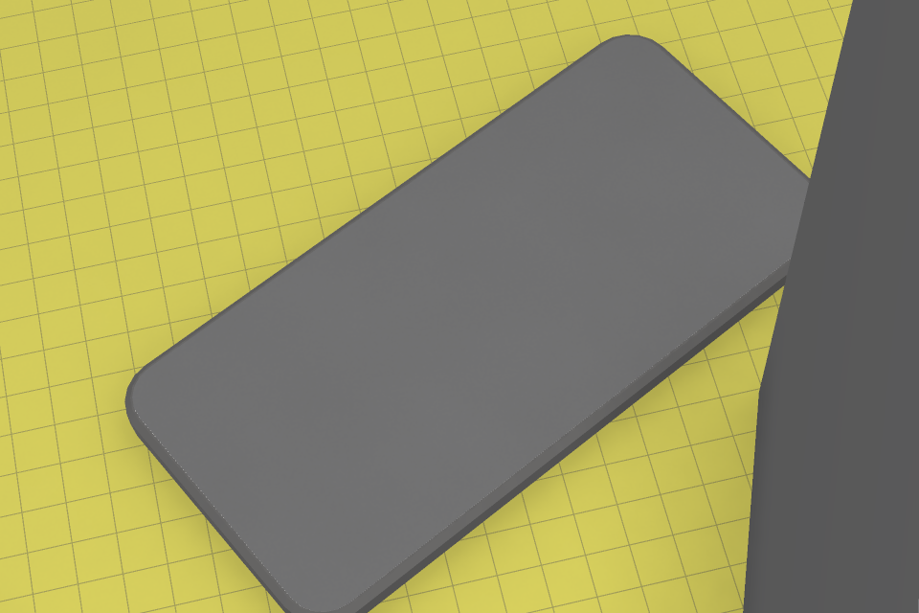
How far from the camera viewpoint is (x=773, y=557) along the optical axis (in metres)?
0.35

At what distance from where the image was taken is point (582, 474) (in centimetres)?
43.3

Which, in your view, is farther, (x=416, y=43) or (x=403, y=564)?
(x=416, y=43)

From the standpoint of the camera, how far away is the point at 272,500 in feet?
1.39

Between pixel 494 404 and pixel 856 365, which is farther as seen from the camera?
pixel 494 404

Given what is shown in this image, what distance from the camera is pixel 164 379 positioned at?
1.436ft

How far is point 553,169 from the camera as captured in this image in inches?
18.21

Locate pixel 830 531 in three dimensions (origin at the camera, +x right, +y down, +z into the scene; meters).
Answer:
(0.051, 0.031, 0.266)

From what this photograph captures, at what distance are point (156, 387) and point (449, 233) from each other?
7.6 centimetres

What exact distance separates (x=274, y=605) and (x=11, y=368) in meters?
0.09

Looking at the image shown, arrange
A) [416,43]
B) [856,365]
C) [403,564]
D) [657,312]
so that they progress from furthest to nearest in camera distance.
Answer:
[416,43], [657,312], [403,564], [856,365]

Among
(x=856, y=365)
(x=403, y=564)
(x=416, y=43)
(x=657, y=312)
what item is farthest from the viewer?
(x=416, y=43)

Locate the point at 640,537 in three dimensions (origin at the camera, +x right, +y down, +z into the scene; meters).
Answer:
(0.039, 0.050, 0.425)

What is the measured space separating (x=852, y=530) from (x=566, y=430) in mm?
189

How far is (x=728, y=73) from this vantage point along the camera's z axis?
0.48 meters

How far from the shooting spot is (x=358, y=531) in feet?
1.37

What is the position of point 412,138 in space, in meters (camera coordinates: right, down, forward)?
(-0.012, -0.041, 0.478)

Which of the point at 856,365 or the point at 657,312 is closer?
the point at 856,365

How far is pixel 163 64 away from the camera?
0.49 metres

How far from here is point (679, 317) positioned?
17.41 inches

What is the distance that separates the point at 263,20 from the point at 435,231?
0.269 ft

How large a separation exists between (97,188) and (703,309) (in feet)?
0.49
